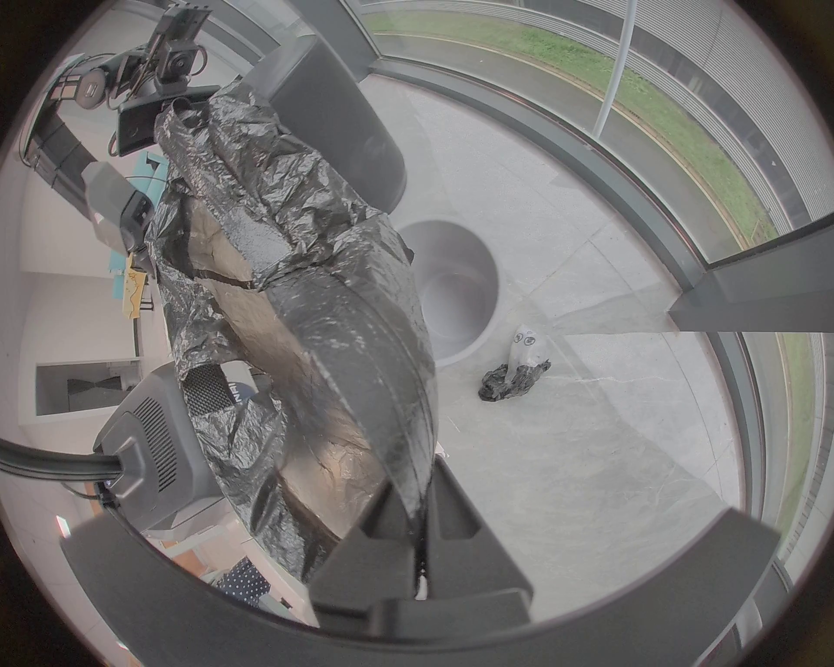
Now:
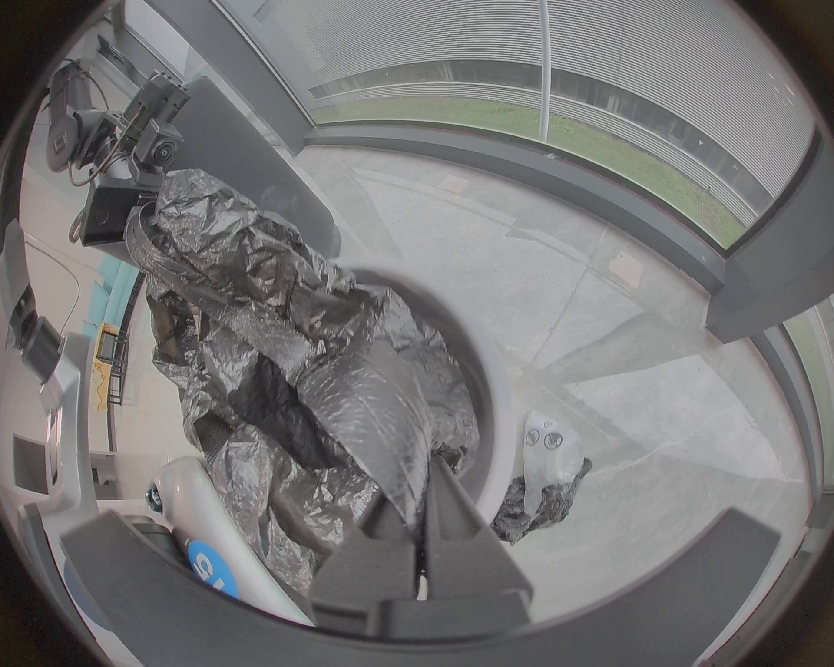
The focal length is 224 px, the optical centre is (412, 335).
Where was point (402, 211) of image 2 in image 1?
[459, 163]
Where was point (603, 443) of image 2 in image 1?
[562, 360]
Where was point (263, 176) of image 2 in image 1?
[364, 129]
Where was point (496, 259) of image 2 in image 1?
[522, 218]
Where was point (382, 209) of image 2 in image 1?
[443, 157]
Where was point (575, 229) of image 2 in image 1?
[588, 209]
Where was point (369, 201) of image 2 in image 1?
[432, 147]
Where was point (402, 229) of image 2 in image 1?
[457, 178]
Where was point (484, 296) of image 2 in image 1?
[508, 243]
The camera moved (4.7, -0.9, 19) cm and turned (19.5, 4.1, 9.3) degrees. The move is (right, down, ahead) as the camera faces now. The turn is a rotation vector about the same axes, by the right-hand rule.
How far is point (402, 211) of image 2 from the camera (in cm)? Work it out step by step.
In image 1: (459, 163)
Lens distortion: too large to triangulate
Estimated depth ≈ 45.5 cm
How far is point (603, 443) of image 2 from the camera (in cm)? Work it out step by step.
In image 1: (562, 360)
Lens distortion: too large to triangulate
Estimated depth ≈ 25.1 cm
